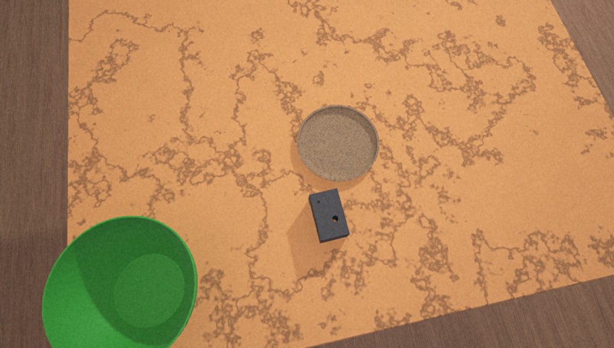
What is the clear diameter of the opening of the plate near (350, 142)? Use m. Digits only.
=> 0.125
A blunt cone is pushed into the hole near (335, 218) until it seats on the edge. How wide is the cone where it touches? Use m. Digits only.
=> 0.009
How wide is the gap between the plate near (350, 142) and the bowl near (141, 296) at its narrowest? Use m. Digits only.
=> 0.206
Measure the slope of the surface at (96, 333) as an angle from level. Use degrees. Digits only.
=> 60
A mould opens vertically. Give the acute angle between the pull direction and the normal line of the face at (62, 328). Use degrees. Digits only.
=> 72
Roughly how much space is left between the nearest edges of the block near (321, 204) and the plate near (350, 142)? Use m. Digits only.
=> 0.017
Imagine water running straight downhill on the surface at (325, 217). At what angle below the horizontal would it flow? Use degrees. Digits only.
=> 0
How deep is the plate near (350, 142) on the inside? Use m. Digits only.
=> 0.007
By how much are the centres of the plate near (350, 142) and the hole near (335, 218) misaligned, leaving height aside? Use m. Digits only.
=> 0.128
